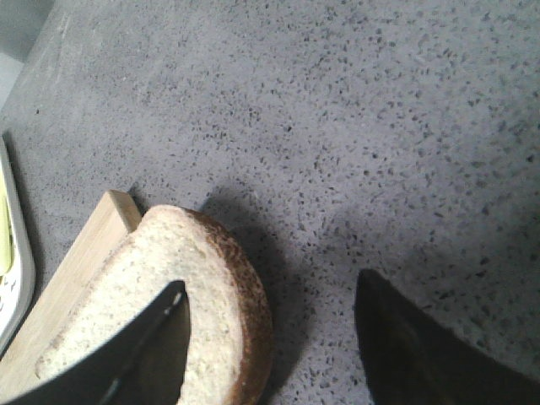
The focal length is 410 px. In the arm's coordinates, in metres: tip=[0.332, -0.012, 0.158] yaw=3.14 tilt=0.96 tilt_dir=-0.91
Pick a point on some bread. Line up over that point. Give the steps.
Bread: at (177, 244)
Where the gripper would land: (370, 314)
Gap right in the picture ≈ -0.069 m
Gap up in the picture ≈ 0.032 m
Picture right, in the arm's axes = (cos(yaw), sin(yaw)) = (cos(3.14), sin(3.14)) = (-1.000, 0.002)
Picture up, in the arm's axes = (-sin(yaw), cos(yaw)) = (-0.002, -1.000)
Move = gap right · picture right + gap up · picture up = -0.069 · (-1.000, 0.002) + 0.032 · (-0.002, -1.000) = (0.069, -0.032) m
Target = tip + move = (0.332, -0.012) + (0.069, -0.032) = (0.401, -0.044) m
Length of the move = √(0.069² + (-0.032)²) = 0.076 m
Lined up to begin with (within 0.02 m)? 0.076 ≥ 0.02, so no
